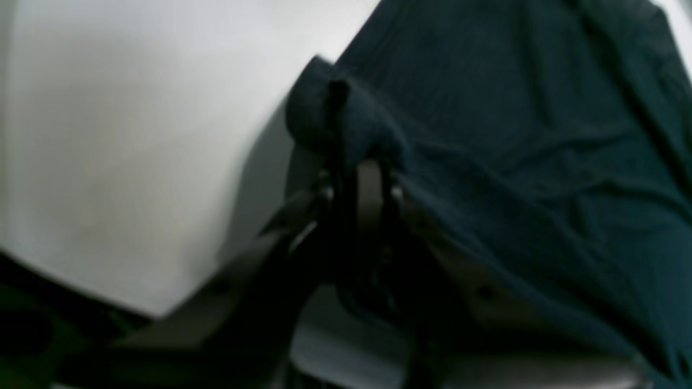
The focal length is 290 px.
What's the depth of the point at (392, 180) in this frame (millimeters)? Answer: The point at (392, 180) has a depth from the camera of 102 mm.
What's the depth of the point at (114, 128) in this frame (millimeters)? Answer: The point at (114, 128) has a depth from the camera of 134 mm.
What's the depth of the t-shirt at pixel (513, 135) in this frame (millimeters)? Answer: The t-shirt at pixel (513, 135) has a depth from the camera of 203 mm.
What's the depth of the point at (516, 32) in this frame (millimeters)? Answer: The point at (516, 32) has a depth from the camera of 219 mm.
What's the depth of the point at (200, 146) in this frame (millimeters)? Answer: The point at (200, 146) has a depth from the camera of 146 mm.
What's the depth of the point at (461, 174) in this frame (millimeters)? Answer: The point at (461, 174) has a depth from the camera of 184 mm.
